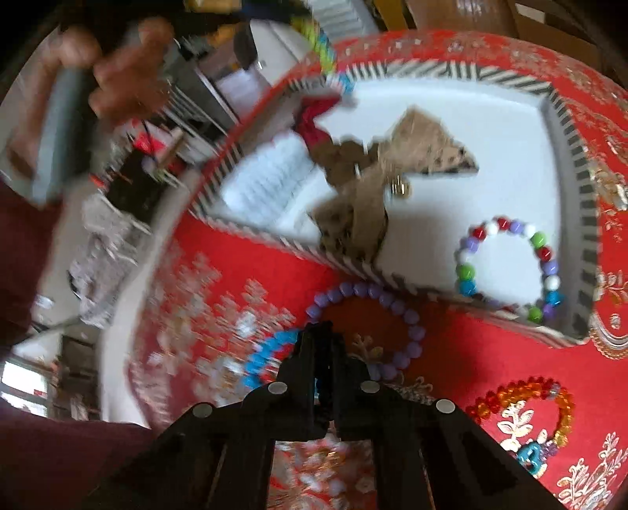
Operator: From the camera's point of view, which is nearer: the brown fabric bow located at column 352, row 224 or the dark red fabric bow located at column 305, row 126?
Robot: Between the brown fabric bow located at column 352, row 224 and the dark red fabric bow located at column 305, row 126, the one closer to the camera is the brown fabric bow.
